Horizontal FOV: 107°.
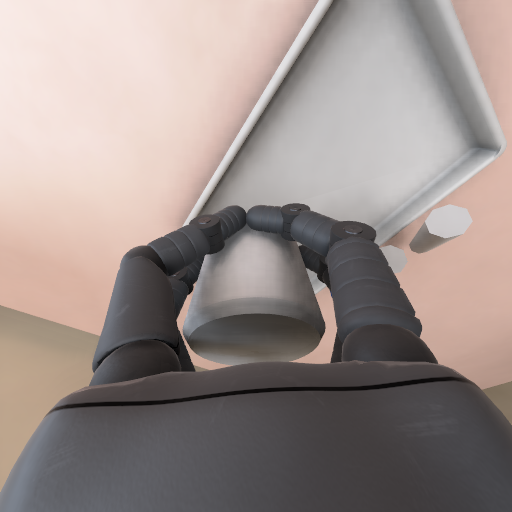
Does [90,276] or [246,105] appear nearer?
[246,105]

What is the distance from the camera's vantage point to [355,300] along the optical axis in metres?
0.052

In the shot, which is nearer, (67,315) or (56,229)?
(56,229)

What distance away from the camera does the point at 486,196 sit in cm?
24.5

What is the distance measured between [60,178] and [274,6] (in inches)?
10.45

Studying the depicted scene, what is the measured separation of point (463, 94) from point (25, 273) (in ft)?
1.888

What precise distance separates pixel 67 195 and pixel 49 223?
0.182ft

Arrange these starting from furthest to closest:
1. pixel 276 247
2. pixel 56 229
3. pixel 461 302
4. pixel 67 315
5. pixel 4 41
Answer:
pixel 461 302 > pixel 67 315 > pixel 56 229 > pixel 4 41 > pixel 276 247

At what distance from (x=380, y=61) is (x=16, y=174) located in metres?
0.382

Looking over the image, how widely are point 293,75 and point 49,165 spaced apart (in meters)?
0.266

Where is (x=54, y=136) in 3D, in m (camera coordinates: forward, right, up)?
(0.190, -0.202, 0.120)

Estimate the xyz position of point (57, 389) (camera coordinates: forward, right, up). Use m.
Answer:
(0.359, -0.377, -0.254)

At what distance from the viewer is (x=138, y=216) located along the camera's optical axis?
243 millimetres

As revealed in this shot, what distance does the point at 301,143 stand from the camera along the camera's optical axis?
197mm

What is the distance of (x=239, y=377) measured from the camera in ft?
0.113

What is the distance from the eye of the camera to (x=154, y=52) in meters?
0.159

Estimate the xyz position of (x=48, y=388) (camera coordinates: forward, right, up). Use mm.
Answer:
(353, -387, -247)

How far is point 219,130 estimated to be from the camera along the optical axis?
0.631 feet

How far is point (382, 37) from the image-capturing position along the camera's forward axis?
6.09 inches

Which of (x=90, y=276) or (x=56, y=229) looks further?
(x=90, y=276)

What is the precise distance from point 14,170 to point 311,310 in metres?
0.334

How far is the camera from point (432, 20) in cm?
14.0

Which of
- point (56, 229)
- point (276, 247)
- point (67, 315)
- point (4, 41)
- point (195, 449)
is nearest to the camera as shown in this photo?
point (195, 449)
